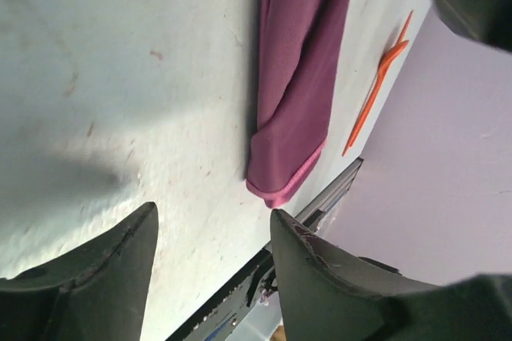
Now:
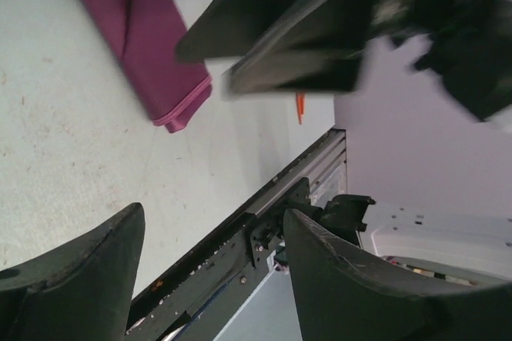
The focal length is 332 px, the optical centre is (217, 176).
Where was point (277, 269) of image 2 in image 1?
[261, 300]
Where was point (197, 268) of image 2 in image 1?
[204, 319]
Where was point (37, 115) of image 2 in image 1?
[106, 158]
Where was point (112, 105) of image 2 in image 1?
[209, 138]
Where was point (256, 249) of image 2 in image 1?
[259, 290]
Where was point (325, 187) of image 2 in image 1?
[327, 217]
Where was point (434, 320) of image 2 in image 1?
on the gripper
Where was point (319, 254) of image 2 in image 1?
on the gripper
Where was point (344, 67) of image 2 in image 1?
moved
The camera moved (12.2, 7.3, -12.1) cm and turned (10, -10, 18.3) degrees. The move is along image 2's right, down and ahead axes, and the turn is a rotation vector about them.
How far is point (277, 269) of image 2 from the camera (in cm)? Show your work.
Same point in image 1: (261, 300)
Lens distortion: small
With the camera's turn undone = (261, 300) rotated by (-10, 10, -18.3) degrees = (380, 346)
Parallax in x = 380 - 277 = 103 px
Pixels from centre = 380 - 217 = 163 px
Depth = (focal length * move right - pixels from centre * move ahead) / parallax = (332 * 12.2 - 163 * (-12.1)) / 103 = (4050.4 - (-1972.3)) / 103 = 6022.7 / 103 = 58.5 cm
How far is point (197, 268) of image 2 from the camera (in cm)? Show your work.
Same point in image 1: (204, 319)
Lens distortion: small
With the camera's turn undone = (204, 319) rotated by (-10, 10, -18.3) degrees = (324, 384)
Parallax in x = 324 - 197 = 127 px
Pixels from centre = 324 - 217 = 107 px
Depth = (focal length * move right - pixels from centre * move ahead) / parallax = (332 * 12.2 - 107 * (-12.1)) / 127 = (4050.4 - (-1294.7)) / 127 = 5345.1 / 127 = 42.1 cm
